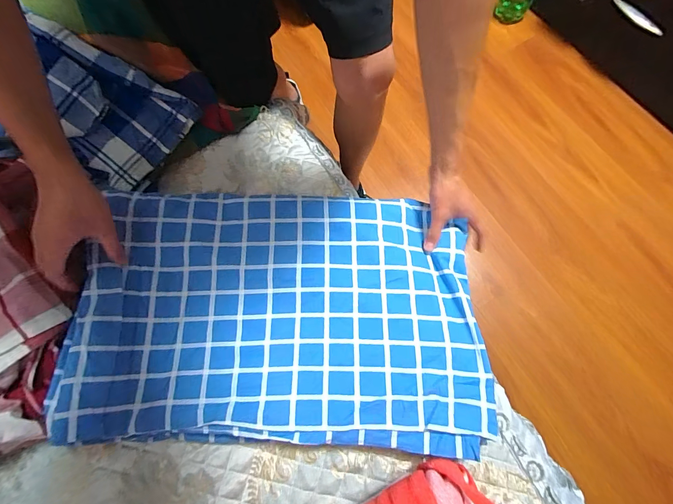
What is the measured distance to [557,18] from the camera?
1025mm

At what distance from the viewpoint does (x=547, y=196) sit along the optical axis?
93.3cm

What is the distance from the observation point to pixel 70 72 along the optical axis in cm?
46.5

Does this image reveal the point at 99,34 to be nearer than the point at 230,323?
No

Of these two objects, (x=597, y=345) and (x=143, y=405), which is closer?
(x=143, y=405)

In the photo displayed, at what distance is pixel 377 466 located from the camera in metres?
0.433

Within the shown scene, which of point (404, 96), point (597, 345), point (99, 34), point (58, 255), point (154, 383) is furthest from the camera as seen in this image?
point (404, 96)

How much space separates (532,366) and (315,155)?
28.60 inches

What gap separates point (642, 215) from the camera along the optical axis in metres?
0.900

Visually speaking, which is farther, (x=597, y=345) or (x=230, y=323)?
(x=597, y=345)

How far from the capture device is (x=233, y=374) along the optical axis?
0.428 m

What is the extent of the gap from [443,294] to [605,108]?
994 mm

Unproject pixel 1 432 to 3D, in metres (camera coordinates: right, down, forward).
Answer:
(-0.377, 0.203, 0.364)

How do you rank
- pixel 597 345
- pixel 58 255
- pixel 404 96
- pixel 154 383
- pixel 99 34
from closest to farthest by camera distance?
pixel 58 255 < pixel 154 383 < pixel 99 34 < pixel 597 345 < pixel 404 96

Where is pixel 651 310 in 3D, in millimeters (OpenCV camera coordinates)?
(797, 148, 826)

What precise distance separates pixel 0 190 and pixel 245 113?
0.346 meters

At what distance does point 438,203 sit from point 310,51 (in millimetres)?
879

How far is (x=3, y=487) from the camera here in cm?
41.3

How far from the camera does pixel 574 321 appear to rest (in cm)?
82.0

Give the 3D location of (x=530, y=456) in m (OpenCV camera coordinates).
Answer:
(0.259, 0.272, 0.434)

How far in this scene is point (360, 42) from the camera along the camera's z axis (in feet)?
1.432

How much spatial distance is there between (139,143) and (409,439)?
0.579m

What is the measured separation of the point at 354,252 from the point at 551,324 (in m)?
0.644
